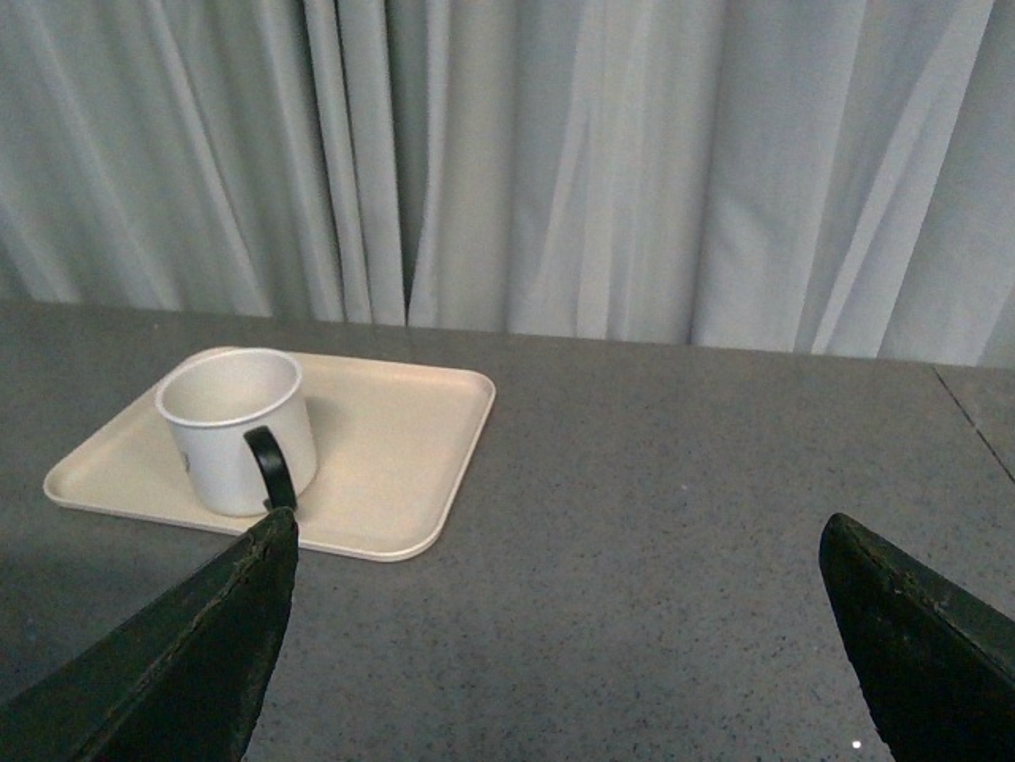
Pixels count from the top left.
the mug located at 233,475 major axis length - 5 in
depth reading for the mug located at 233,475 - 17 in
